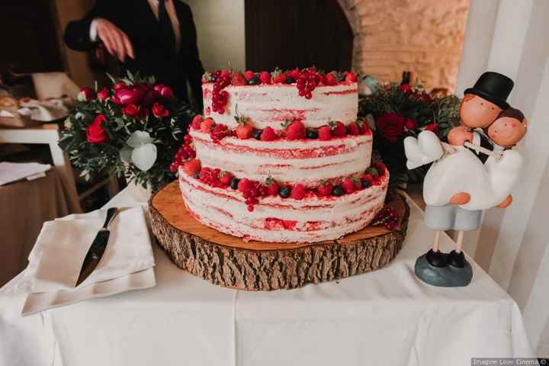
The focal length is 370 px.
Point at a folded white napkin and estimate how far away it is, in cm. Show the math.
Location: (75, 245)
Edges: (25, 271), (147, 232)
Apparent span = sqrt((147 - 25)**2 + (271 - 232)**2) = 128 px
Real span ~ 23.0 cm
Distance = focal length * real span / apparent span = 370 * 23.0 / 128 = 66.5 cm
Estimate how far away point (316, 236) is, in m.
0.644
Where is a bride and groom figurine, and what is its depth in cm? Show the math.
Location: (467, 172)
Edges: (431, 284), (499, 75)
Apparent span = sqrt((499 - 431)**2 + (284 - 75)**2) = 220 px
Real span ~ 33.0 cm
Distance = focal length * real span / apparent span = 370 * 33.0 / 220 = 55.5 cm
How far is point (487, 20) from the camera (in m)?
0.933
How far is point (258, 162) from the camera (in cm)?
62.6
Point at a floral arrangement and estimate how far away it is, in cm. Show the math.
Location: (126, 130)
Edges: (62, 137), (187, 123)
Apparent span = sqrt((187 - 62)**2 + (137 - 123)**2) = 126 px
Real span ~ 29.4 cm
Distance = focal length * real span / apparent span = 370 * 29.4 / 126 = 86.3 cm
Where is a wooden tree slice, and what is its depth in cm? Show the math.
Location: (268, 256)
Edges: (160, 242), (393, 256)
Apparent span = sqrt((393 - 160)**2 + (256 - 242)**2) = 233 px
Real span ~ 40.0 cm
Distance = focal length * real span / apparent span = 370 * 40.0 / 233 = 63.5 cm
